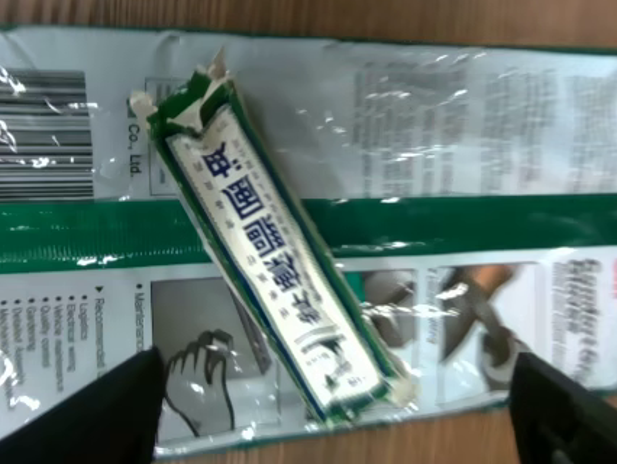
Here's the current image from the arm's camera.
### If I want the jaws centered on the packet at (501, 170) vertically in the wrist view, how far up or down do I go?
Up by 1.2 centimetres

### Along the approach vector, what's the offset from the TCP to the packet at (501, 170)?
8.6 centimetres

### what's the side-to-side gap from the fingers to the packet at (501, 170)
Right by 5.8 centimetres

